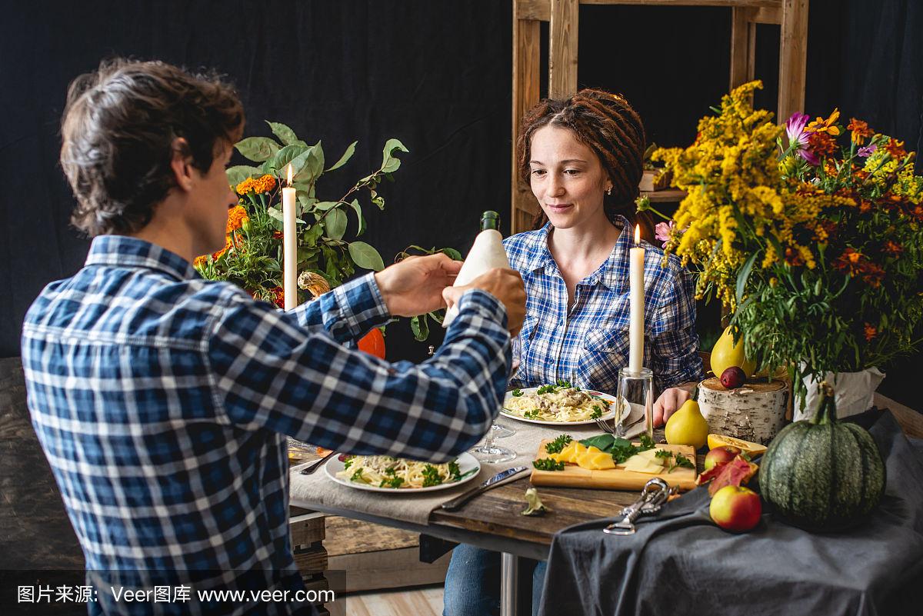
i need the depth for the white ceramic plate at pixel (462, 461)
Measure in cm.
roughly 247.0 centimeters

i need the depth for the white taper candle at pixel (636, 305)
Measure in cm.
roughly 248.9 centimeters

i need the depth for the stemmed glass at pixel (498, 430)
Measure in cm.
roughly 267.1 centimeters

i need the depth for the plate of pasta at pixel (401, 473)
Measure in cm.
roughly 238.3 centimeters

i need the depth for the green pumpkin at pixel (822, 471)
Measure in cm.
roughly 218.0 centimeters

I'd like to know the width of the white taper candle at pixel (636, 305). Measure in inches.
roughly 1.0 inches

